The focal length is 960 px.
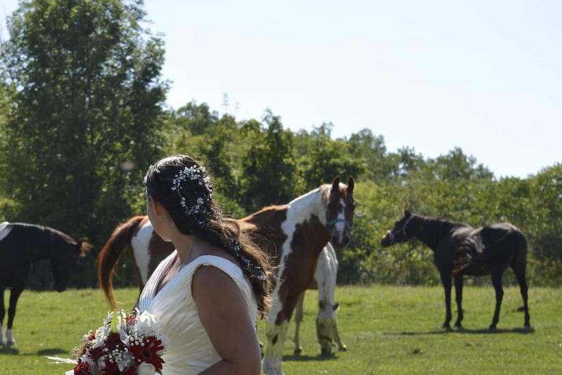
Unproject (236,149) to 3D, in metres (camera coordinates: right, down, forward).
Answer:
(-2.24, -1.91, 47.90)

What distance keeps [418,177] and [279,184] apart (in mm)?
25062

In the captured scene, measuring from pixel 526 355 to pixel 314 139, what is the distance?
116 ft

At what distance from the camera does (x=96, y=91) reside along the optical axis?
42198 mm

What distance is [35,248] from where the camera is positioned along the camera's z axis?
17.0 metres

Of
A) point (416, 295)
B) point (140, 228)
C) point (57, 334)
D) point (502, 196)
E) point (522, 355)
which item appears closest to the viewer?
point (140, 228)

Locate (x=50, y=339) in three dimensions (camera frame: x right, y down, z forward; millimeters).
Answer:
(-4077, 2690, 16946)

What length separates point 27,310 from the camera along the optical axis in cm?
2185

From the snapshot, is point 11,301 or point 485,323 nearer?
point 11,301

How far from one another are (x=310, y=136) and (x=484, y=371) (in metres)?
53.5

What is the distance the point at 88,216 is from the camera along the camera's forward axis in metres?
42.4

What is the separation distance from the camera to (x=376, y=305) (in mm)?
22824

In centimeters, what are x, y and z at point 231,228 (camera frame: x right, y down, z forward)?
(-19, 16, 375)

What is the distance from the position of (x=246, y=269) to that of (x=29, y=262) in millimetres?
14044

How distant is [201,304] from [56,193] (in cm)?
3949

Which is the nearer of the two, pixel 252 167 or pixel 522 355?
pixel 522 355

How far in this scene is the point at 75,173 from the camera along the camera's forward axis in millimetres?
41620

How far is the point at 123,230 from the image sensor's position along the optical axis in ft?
39.7

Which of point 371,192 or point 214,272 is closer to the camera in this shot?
point 214,272

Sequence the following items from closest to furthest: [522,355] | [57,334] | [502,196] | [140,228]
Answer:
[140,228], [522,355], [57,334], [502,196]

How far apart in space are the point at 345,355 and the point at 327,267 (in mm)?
1405

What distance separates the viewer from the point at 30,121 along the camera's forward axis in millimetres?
41736

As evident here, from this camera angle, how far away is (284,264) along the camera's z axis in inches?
468
